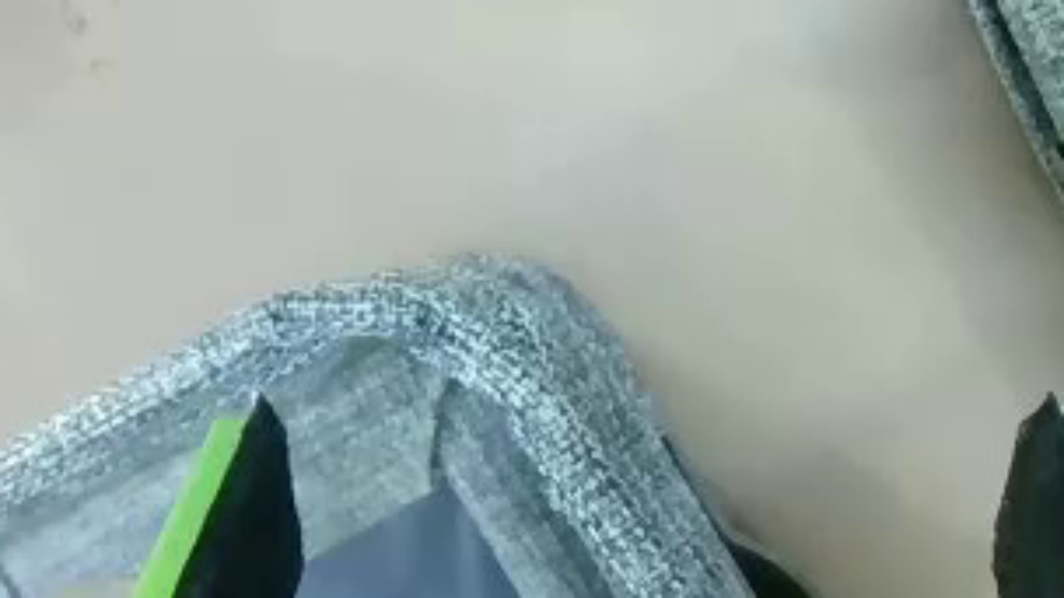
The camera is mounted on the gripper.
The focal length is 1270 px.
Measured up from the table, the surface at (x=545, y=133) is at 0 millimetres.
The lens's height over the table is 238 millimetres.
